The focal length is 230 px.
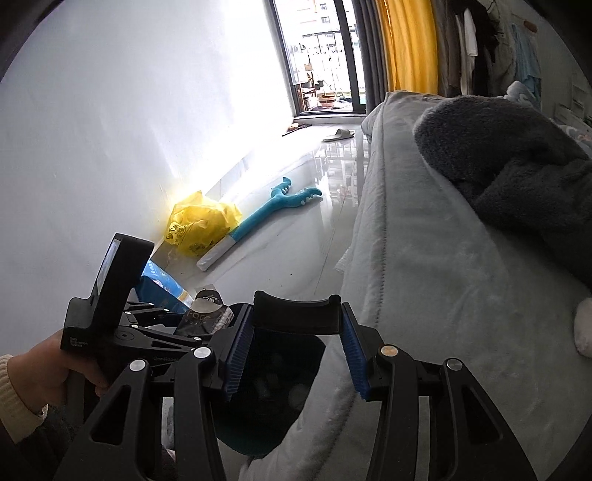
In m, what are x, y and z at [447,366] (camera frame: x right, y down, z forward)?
(0.055, 0.042, 0.061)

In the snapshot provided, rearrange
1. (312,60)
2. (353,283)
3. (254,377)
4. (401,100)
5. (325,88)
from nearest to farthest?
1. (353,283)
2. (254,377)
3. (401,100)
4. (312,60)
5. (325,88)

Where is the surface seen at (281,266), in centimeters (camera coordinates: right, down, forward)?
(-5.3, 6.2, 80.8)

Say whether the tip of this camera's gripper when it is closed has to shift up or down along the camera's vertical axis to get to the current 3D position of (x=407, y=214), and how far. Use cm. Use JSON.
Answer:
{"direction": "up", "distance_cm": 7.6}

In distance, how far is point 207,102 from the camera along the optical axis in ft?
3.233

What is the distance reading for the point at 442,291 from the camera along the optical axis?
15.9 cm

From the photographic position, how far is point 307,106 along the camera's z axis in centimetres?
222.2

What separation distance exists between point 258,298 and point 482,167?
0.280 metres

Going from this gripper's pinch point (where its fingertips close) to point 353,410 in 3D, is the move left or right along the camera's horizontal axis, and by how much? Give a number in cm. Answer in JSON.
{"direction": "right", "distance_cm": 3.7}

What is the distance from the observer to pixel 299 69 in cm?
172.2

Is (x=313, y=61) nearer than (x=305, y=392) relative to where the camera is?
No

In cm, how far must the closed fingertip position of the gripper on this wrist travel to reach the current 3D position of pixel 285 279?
64.1

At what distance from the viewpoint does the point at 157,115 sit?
28.80 inches

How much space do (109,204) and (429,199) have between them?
3.154 feet

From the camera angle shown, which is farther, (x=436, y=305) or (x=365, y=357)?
(x=436, y=305)

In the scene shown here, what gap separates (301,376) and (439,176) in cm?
51.1

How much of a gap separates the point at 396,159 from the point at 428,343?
320mm

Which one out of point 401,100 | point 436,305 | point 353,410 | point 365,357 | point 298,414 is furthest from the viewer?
point 401,100

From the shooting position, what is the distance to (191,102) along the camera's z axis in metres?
0.886

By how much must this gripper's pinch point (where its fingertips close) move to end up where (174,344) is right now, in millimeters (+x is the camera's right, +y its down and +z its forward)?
(-101, 42, 26)

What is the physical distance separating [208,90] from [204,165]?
17.63 inches

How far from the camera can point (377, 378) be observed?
6.4cm

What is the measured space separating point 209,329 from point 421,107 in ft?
2.627

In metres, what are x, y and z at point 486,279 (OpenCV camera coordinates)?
(0.171, 0.028, 0.149)

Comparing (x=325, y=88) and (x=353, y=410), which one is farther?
(x=325, y=88)

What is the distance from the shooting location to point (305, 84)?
6.829ft

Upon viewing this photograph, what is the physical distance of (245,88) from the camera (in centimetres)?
125.0
